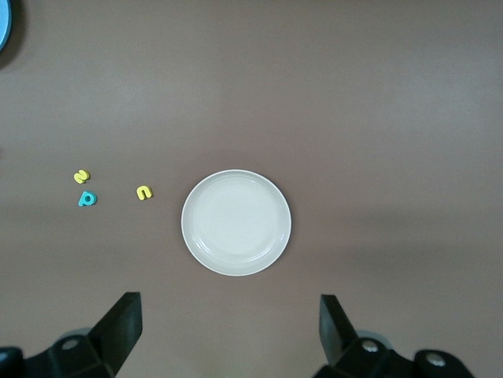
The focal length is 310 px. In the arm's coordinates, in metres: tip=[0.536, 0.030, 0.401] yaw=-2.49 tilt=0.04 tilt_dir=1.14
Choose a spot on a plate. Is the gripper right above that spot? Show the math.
Plate: at (236, 220)
Going straight down, the gripper lands at: (253, 193)
Offset right in the image ≈ -0.030 m
Offset up in the image ≈ -0.050 m
Image right, in the arm's axes = (cos(yaw), sin(yaw)) = (cos(-2.49), sin(-2.49)) = (-0.795, -0.606)
Image up, in the arm's axes = (-sin(yaw), cos(yaw)) = (0.606, -0.795)
Move = offset right × image right + offset up × image up = -0.030 × (-0.795, -0.606) + (-0.050) × (0.606, -0.795) = (-0.006, 0.058) m
Goal = tip + move = (0.536, 0.030) + (-0.006, 0.058) = (0.530, 0.088) m
Length of the move = √((-0.006)² + 0.058²) = 0.058 m
Lined up (within 0.02 m)? 0.058 ≥ 0.02, so no
